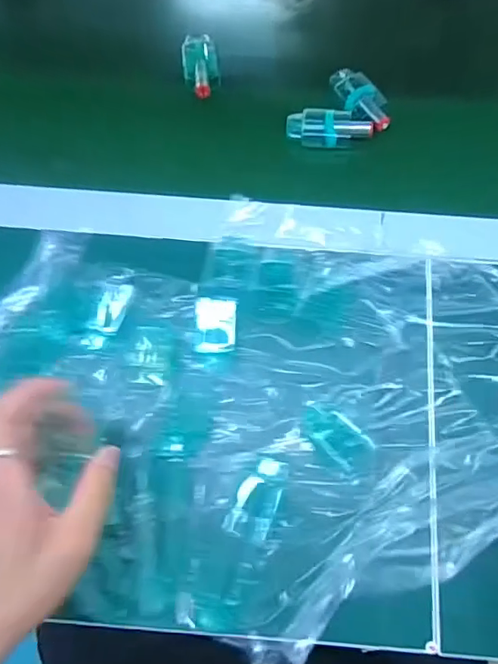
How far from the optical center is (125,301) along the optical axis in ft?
1.343

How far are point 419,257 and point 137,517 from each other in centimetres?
29.0

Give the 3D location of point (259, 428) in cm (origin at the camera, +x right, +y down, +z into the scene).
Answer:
(0.8, 7.2, 37.8)

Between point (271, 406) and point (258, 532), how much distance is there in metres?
0.089

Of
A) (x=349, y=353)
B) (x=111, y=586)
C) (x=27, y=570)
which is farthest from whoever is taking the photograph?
(x=349, y=353)

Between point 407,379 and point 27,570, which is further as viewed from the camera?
point 407,379

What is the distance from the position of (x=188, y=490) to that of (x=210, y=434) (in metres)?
0.042

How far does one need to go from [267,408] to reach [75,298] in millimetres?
179

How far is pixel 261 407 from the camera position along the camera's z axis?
0.384 metres

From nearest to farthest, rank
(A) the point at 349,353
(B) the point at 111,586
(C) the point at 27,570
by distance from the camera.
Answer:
(C) the point at 27,570, (B) the point at 111,586, (A) the point at 349,353

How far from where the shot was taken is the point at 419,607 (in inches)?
13.90

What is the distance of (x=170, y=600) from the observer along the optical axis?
0.352 metres

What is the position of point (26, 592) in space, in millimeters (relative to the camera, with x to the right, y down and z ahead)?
(-120, 141, 278)

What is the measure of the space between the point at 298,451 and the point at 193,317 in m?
0.132

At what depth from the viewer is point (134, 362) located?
0.388 meters

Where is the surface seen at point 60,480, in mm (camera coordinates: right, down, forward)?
(-117, 92, 319)

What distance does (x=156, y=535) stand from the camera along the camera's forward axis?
35.7 cm

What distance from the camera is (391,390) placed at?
37.5cm

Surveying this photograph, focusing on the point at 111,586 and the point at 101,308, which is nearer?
the point at 111,586

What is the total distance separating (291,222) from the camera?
433mm

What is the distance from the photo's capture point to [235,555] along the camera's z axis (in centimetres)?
35.8

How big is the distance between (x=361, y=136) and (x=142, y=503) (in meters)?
0.368

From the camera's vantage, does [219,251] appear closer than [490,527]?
No
